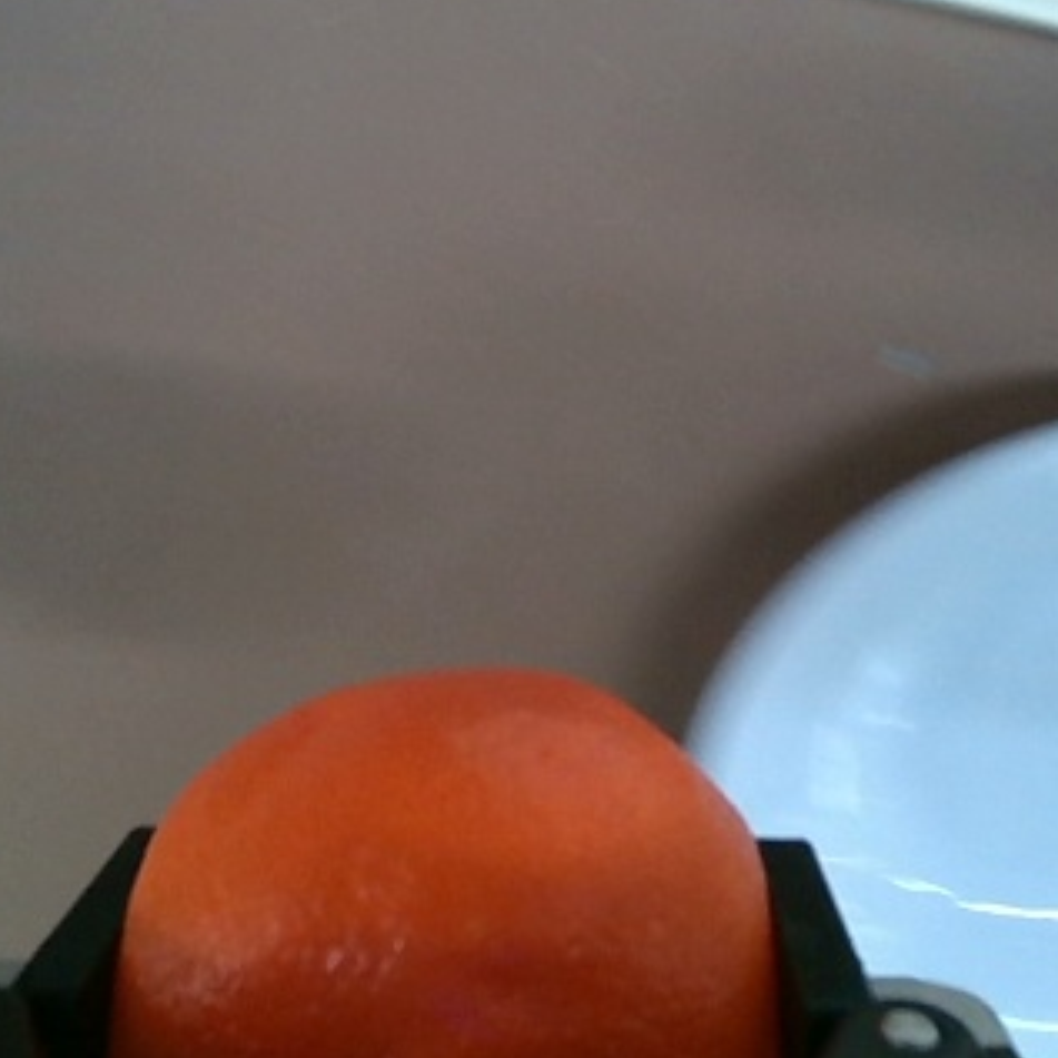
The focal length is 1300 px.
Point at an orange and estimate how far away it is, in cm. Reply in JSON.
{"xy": [448, 962], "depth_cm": 11.6}
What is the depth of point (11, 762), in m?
0.357
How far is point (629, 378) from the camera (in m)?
0.310
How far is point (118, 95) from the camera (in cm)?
28.4
